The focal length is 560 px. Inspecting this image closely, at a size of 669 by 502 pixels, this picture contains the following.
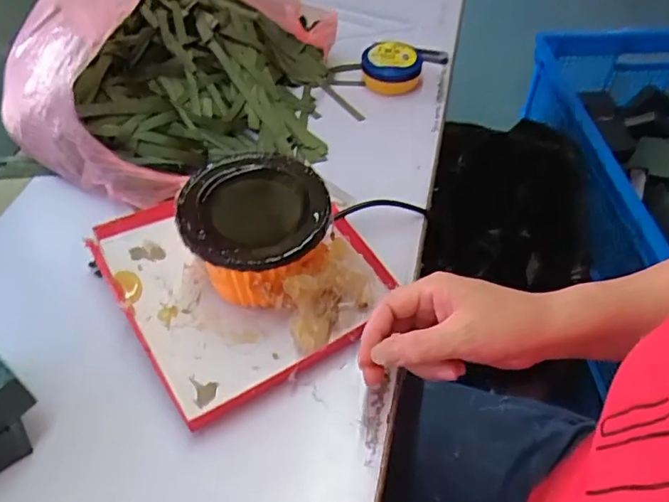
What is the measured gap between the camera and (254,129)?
605 mm

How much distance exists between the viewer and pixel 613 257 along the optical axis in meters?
0.98

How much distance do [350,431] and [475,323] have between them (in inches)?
4.85

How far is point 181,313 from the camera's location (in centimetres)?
45.4

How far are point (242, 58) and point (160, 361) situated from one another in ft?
1.23

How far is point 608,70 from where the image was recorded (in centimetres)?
126.8

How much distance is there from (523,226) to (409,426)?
0.71 metres

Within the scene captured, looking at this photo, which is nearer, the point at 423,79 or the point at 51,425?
the point at 51,425

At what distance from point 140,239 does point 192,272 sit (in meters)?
0.06

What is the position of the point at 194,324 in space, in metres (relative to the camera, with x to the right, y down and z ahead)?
(-0.111, 0.058, 0.449)

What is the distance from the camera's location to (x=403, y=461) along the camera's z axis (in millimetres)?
547

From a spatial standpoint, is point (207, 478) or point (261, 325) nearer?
point (207, 478)

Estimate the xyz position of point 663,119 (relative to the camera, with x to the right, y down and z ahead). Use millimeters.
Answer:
(809, -322, 1327)

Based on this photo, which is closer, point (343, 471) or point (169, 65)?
point (343, 471)

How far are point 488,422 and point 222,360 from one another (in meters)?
0.27

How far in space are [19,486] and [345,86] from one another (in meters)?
0.52

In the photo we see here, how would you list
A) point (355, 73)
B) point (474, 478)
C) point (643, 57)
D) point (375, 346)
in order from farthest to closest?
point (643, 57), point (355, 73), point (474, 478), point (375, 346)

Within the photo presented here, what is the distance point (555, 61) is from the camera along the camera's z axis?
1216mm

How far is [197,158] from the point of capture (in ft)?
1.87

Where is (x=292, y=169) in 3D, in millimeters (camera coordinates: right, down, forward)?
(-34, -67, 461)

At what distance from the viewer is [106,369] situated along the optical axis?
417mm

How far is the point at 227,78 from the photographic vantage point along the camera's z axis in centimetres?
63.9

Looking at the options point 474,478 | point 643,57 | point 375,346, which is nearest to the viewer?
point 375,346
